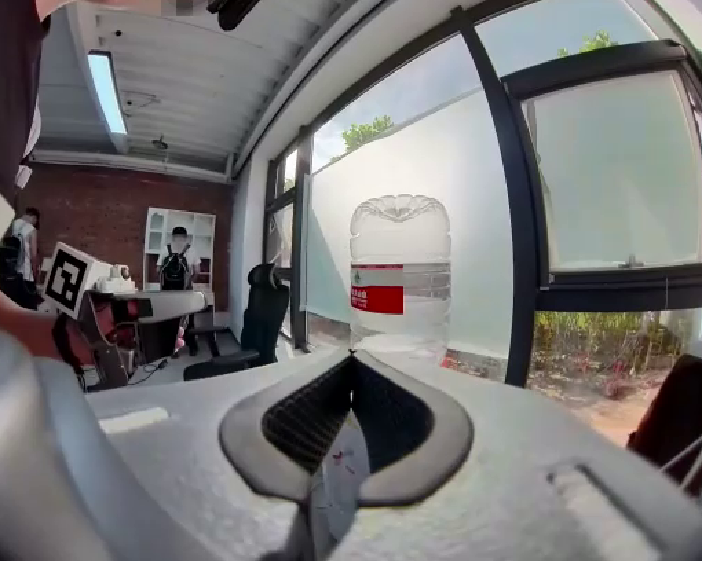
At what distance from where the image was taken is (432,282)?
407 mm

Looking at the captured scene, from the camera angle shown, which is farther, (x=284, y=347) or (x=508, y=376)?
(x=284, y=347)

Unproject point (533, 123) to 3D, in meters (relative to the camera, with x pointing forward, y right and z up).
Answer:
(0.497, 0.709, 0.578)

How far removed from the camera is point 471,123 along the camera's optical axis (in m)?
0.695

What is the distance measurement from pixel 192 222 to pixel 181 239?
684mm

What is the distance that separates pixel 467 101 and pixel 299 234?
1.600 metres

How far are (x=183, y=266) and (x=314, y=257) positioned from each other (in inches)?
62.06

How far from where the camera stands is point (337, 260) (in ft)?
4.967

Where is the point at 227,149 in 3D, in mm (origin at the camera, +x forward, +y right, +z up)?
(2493, -1892, 1923)

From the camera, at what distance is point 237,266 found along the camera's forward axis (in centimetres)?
260.7

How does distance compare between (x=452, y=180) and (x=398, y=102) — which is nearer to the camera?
(x=452, y=180)

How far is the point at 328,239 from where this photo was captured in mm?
1597

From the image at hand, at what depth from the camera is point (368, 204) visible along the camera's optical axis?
43.6 centimetres

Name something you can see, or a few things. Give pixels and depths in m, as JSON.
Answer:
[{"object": "bottle", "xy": [401, 272], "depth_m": 0.398}]

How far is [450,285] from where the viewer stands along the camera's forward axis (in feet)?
1.460

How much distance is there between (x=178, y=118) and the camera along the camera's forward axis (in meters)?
1.616

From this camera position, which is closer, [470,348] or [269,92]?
[470,348]

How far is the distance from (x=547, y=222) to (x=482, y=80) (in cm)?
65.8
